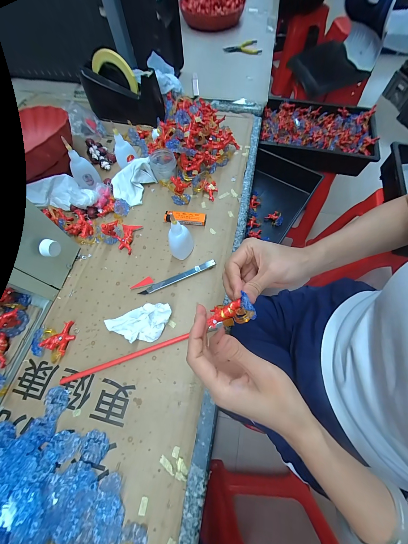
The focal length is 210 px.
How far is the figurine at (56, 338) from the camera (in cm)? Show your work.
Endpoints: (40, 347), (74, 321)
Actual size: about 6.5 cm
Apparent size = sqrt((74 - 40)^2 + (347 - 321)^2) = 43 px
Distance = focal length * actual size / apparent size = 210 * 6.5 / 43 = 31.7 cm
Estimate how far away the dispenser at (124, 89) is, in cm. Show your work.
Endpoints: (82, 86), (159, 86)
Actual size: about 19.2 cm
Apparent size = 159 - 82 = 77 px
Distance = focal length * actual size / apparent size = 210 * 19.2 / 77 = 52.4 cm
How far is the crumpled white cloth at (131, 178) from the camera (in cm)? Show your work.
Endpoints: (149, 157), (118, 199)
Actual size: about 10.8 cm
Apparent size = sqrt((149 - 118)^2 + (199 - 157)^2) = 52 px
Distance = focal length * actual size / apparent size = 210 * 10.8 / 52 = 43.6 cm
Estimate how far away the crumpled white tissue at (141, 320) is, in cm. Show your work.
Endpoints: (108, 330), (169, 305)
Actual size: about 9.9 cm
Apparent size = sqrt((169 - 108)^2 + (330 - 305)^2) = 66 px
Distance = focal length * actual size / apparent size = 210 * 9.9 / 66 = 31.5 cm
